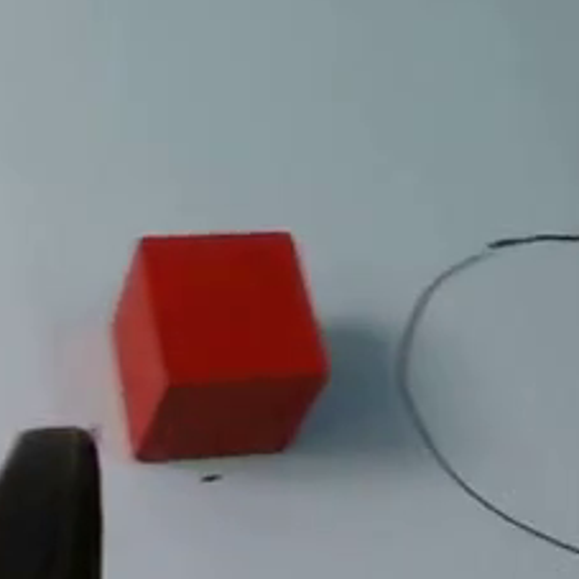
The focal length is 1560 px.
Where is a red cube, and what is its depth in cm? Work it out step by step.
Pixel: (220, 343)
Edges: (213, 236), (228, 455)
Apparent size = √((228 − 213)² + (455 − 236)²) = 220 px
Actual size ≈ 6.6 cm
Depth = focal length × actual size ÷ apparent size = 1560 × 6.6 ÷ 220 = 46.8 cm
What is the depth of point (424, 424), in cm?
49.5
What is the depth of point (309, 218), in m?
0.543
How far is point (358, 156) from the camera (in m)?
0.569
